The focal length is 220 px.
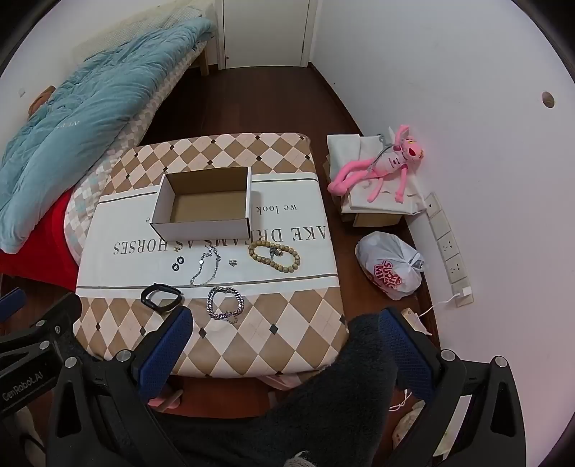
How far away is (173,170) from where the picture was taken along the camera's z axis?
47.9cm

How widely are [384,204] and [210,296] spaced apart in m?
0.715

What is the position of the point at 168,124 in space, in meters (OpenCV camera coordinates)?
(-0.834, -0.854, 1.244)

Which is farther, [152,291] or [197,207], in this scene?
[197,207]

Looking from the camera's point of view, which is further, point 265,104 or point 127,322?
point 265,104

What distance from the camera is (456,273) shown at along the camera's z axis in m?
0.619

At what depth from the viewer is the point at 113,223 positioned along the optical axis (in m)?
0.405

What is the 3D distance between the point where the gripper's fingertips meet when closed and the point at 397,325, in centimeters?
6.6

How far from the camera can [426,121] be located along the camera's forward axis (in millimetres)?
638

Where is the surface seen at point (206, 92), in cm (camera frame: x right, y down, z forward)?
(-66.3, -127.3, 145.3)

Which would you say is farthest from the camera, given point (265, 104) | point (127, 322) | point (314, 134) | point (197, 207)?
point (265, 104)

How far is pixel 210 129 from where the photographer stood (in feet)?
4.018

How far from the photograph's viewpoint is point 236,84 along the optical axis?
5.020 feet

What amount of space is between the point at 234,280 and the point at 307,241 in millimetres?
155

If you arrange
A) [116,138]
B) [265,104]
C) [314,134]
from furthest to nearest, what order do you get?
1. [265,104]
2. [314,134]
3. [116,138]

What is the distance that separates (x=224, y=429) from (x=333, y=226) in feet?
2.855

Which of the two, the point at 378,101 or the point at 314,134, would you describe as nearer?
the point at 378,101

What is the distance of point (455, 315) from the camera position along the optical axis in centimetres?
61.5

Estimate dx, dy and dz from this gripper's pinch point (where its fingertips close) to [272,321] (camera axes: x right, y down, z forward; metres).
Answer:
(-0.023, 0.092, 0.225)

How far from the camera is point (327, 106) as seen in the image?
1.446 meters

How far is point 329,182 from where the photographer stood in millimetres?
988

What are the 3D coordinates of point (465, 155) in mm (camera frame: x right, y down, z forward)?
(589, -291, 501)

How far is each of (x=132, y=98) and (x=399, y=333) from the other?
88.7 cm

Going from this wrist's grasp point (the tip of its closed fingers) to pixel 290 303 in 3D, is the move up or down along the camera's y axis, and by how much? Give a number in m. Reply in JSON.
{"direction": "down", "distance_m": 0.065}

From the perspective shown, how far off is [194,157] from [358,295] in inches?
30.07

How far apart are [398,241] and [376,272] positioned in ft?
0.521

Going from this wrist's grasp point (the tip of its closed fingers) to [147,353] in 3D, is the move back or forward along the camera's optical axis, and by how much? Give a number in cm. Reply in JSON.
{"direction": "back", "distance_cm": 6.6}
